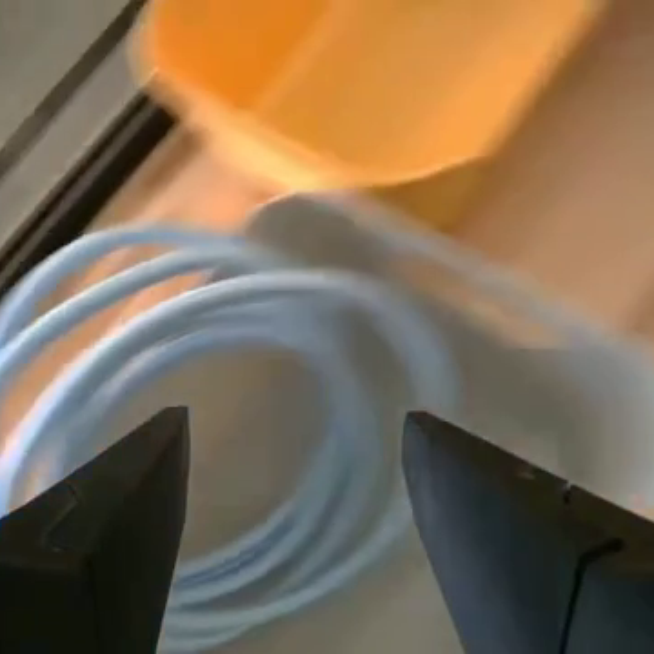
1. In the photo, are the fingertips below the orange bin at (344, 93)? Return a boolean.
true
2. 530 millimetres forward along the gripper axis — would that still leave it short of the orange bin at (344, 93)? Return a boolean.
false
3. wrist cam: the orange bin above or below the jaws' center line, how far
68 millimetres up
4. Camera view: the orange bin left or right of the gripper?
right
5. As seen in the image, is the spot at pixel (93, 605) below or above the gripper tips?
below
